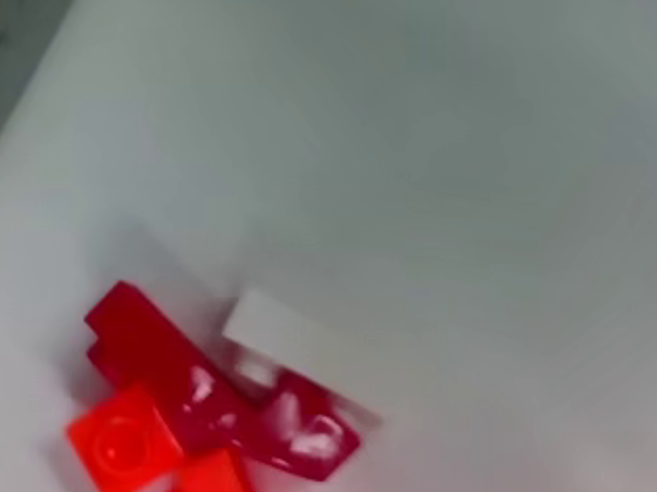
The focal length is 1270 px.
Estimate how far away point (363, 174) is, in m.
0.223
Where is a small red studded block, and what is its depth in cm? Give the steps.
Position in the image: (126, 444)
Edges: (101, 405), (147, 483)
Size in the image = sqrt((147 - 101)^2 + (483 - 405)^2) = 91 px
Real size: about 1.5 cm
Depth = focal length * real size / size in the image = 1270 * 1.5 / 91 = 20.9 cm
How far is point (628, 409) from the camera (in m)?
0.216
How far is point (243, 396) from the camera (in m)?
0.208
